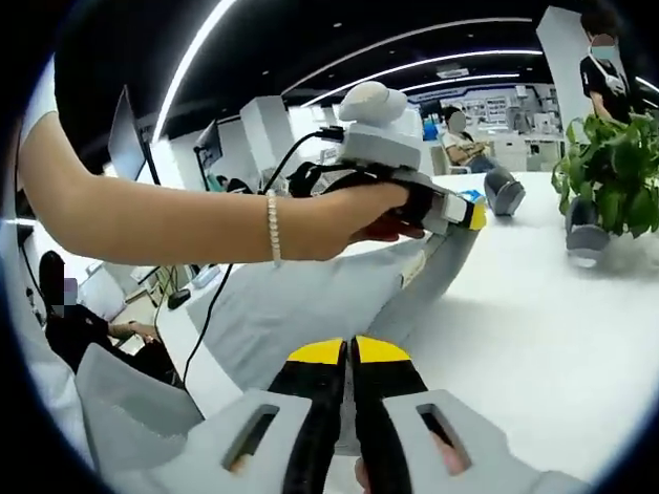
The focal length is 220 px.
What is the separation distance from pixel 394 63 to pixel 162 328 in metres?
5.812

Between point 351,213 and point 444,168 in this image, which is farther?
point 444,168

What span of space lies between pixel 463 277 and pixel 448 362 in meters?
0.176

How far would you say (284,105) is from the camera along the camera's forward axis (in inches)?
181.04

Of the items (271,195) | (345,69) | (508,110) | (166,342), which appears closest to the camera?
(271,195)

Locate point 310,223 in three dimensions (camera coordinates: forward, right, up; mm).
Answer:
(156, -14, 16)

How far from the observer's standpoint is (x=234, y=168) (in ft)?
14.255

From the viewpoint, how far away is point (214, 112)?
3659mm

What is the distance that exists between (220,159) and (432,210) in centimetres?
497.3

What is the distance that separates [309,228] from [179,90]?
13.357ft

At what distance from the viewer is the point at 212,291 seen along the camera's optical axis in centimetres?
60.5

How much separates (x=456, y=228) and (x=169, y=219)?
0.261 metres

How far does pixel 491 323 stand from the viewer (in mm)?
237

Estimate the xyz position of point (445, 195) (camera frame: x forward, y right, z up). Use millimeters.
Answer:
(171, 100, 44)

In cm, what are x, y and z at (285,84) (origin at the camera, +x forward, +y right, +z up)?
(370.5, -97.6, 341.1)

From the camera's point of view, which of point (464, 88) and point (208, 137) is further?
point (464, 88)

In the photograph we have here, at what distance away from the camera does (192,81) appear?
7.332 feet

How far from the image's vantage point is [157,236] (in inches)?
4.60

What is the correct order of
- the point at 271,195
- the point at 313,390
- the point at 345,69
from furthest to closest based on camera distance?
1. the point at 345,69
2. the point at 271,195
3. the point at 313,390

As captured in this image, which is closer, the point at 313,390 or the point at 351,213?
the point at 313,390

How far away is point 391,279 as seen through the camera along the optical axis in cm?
41.0

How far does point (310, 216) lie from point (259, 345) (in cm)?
29.9

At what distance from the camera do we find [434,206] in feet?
0.574
